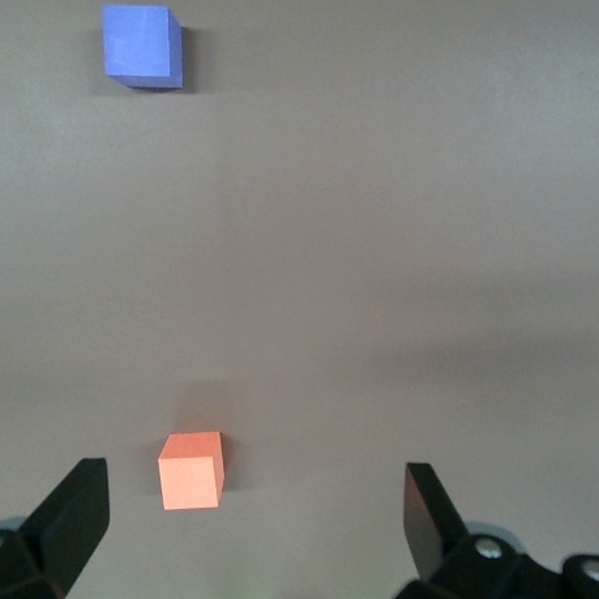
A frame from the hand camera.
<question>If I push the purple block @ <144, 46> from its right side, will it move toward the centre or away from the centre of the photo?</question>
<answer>away from the centre</answer>
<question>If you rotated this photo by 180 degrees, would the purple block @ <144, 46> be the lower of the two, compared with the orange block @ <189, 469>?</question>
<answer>yes</answer>
